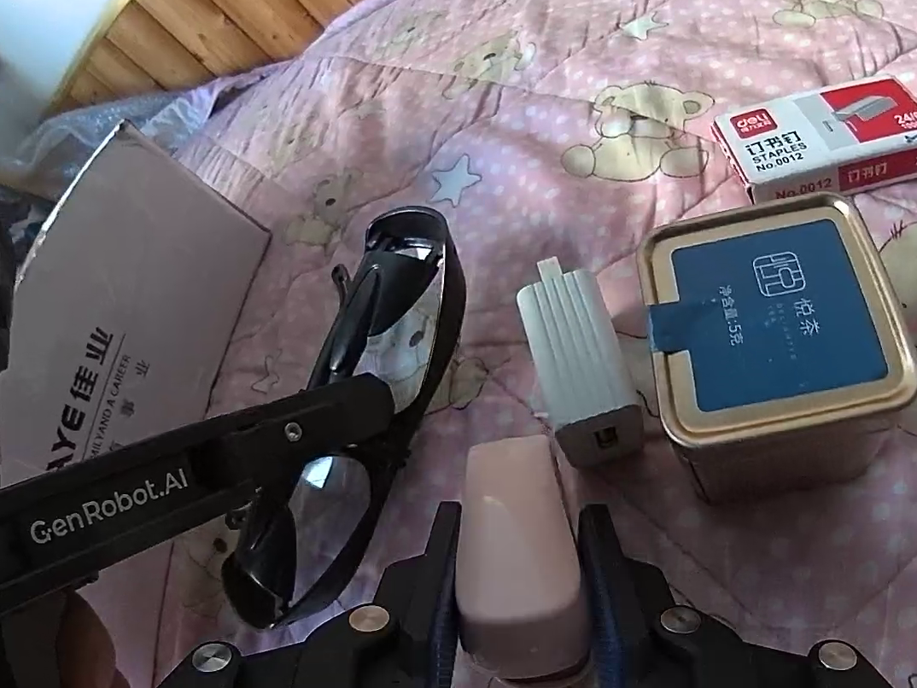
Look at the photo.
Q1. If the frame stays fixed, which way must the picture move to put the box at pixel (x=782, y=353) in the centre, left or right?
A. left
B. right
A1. A.

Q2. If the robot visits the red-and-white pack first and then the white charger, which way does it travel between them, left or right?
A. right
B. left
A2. B.

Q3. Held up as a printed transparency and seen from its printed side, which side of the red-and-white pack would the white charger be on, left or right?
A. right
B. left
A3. B.

